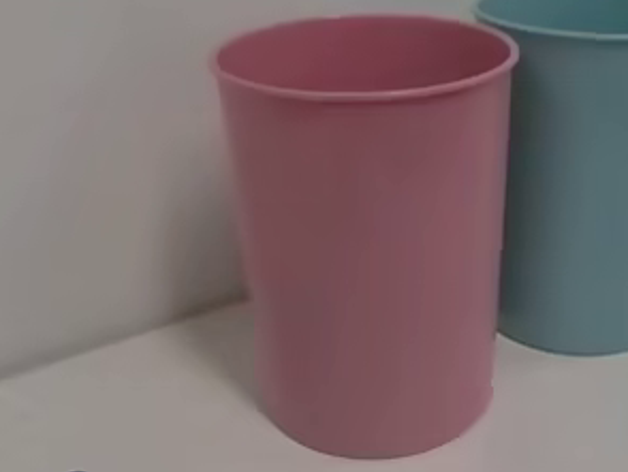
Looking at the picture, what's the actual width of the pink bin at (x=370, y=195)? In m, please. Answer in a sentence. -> To fit around the pink bin at (x=370, y=195), the fingers should spread 0.145 meters.
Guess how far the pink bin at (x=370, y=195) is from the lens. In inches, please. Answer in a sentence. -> The estimated depth of the pink bin at (x=370, y=195) from the camera is 16.1 inches.
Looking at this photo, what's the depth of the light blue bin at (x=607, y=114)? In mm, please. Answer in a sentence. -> Along the camera's viewing axis, the light blue bin at (x=607, y=114) is 496 millimeters out.
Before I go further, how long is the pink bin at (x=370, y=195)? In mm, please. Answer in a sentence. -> Judging from the image, the pink bin at (x=370, y=195) is about 268 millimeters long.
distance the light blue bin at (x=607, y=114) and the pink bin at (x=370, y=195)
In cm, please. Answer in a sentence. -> As the crow flies, the light blue bin at (x=607, y=114) to the pink bin at (x=370, y=195) is 16.9 centimeters.
